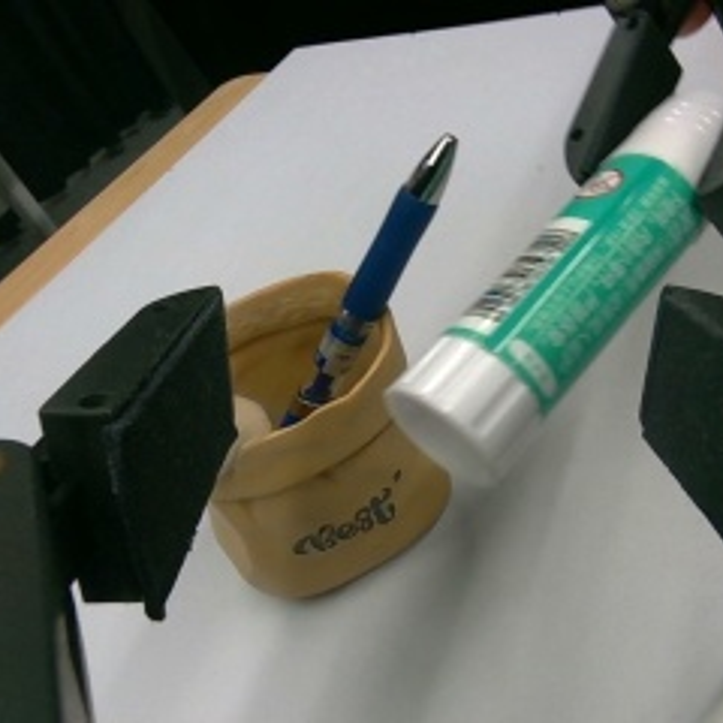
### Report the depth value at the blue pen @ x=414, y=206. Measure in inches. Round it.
approx. 7 inches

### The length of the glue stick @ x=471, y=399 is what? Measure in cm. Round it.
approx. 8 centimeters

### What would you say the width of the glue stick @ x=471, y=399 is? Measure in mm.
approx. 22 millimeters

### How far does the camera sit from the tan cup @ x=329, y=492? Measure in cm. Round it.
approx. 19 centimeters

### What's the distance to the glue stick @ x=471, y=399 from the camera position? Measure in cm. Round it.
approx. 11 centimeters

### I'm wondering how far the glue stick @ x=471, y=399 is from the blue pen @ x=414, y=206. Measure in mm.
approx. 71 millimeters

